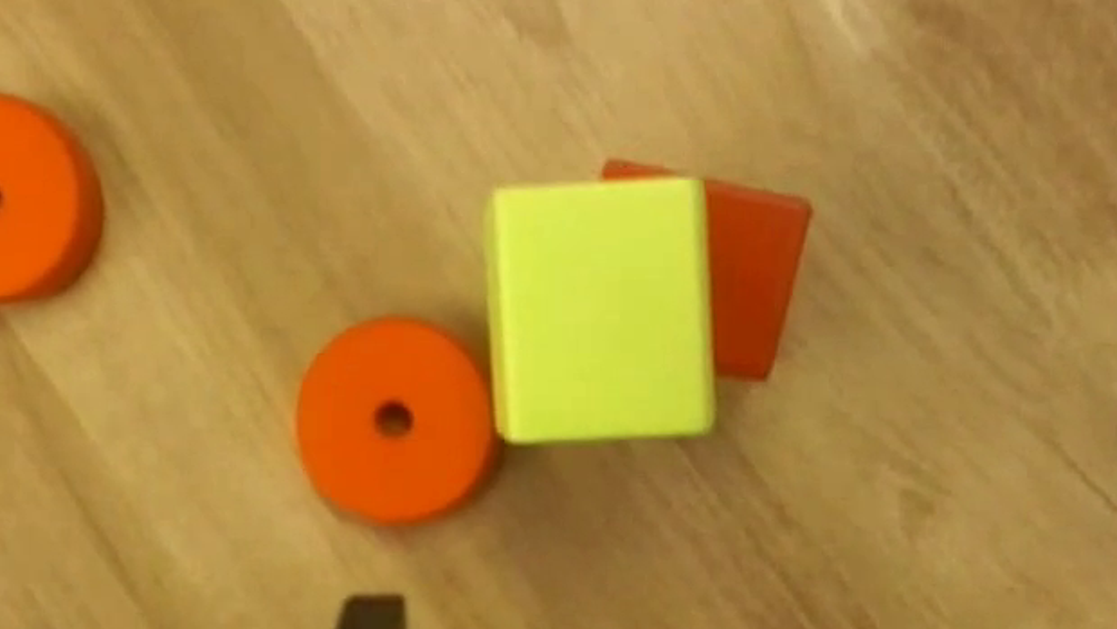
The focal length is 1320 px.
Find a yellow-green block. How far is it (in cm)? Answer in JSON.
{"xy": [597, 242], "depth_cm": 17.4}
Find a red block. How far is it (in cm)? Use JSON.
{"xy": [757, 224], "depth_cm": 19.9}
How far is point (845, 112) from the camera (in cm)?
22.8
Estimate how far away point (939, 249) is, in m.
0.230
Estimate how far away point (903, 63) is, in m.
0.226
